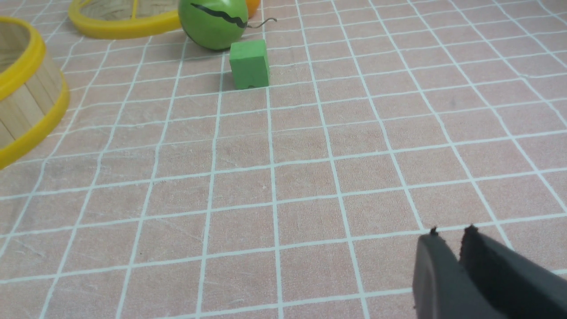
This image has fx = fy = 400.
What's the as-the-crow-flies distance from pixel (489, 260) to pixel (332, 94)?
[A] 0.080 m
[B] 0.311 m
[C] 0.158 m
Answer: B
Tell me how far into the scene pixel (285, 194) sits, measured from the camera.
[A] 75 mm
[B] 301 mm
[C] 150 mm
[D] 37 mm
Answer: B
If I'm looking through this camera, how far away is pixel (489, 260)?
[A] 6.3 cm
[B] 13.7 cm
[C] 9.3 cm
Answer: C
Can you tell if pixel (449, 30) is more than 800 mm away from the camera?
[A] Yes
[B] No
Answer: B
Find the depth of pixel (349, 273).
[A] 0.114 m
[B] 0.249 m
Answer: B
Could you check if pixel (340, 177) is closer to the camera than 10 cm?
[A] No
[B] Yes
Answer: A
